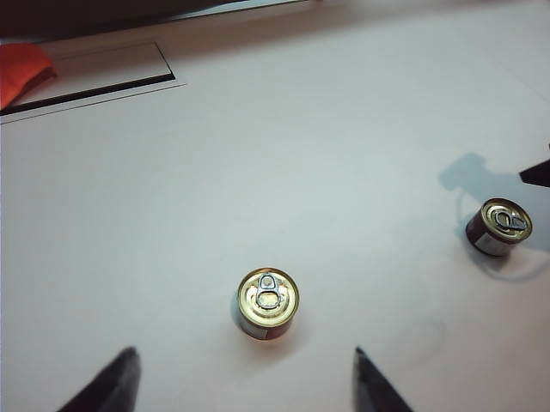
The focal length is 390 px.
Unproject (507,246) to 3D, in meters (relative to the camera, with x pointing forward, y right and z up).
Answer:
(0.410, 0.235, -0.042)

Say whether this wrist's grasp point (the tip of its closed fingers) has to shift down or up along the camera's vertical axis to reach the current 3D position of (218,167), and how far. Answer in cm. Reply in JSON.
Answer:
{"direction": "up", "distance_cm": 8.5}

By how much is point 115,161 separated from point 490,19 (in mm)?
738

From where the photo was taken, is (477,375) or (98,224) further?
(98,224)

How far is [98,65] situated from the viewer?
0.551 metres

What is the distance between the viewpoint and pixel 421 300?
1.290 feet

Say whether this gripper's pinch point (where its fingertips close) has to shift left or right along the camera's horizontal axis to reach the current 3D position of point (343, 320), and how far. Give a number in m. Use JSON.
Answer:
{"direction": "right", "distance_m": 0.067}

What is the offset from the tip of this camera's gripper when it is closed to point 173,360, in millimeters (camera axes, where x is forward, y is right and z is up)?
(242, -84, -94)

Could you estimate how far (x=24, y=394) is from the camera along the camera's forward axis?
0.309 meters

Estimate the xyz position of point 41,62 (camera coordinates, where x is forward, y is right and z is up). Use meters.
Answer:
(0.508, -0.312, 0.188)

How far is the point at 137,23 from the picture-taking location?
2.037ft

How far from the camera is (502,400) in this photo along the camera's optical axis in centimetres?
34.5

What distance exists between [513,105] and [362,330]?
1.501ft

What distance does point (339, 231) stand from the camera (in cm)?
43.2

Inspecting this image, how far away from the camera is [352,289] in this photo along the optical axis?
1.287ft

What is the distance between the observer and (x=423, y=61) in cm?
64.7

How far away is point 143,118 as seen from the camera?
1.643 feet

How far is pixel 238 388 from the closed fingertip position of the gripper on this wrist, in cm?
26.2

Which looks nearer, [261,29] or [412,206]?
[412,206]

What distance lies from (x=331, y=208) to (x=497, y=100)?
0.357m

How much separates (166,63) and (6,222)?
12.09 inches

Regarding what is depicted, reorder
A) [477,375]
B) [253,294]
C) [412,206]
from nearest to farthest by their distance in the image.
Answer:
1. [253,294]
2. [477,375]
3. [412,206]

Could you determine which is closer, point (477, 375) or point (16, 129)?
point (477, 375)

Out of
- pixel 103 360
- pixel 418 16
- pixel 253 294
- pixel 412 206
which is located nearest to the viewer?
pixel 253 294

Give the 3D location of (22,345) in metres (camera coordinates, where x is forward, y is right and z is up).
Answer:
(0.330, -0.219, -0.117)

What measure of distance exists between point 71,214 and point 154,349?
174mm

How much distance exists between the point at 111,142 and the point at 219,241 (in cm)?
19.2
